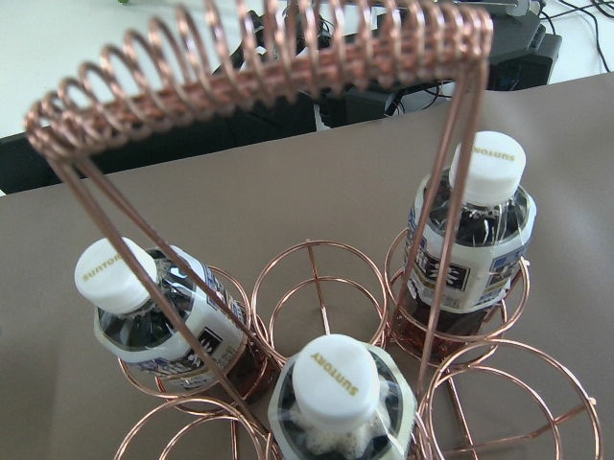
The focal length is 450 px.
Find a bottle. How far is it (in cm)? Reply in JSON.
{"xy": [342, 402], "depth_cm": 15.0}
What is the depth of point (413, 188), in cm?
45.7
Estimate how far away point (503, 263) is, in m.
0.221
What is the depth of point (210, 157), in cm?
50.9
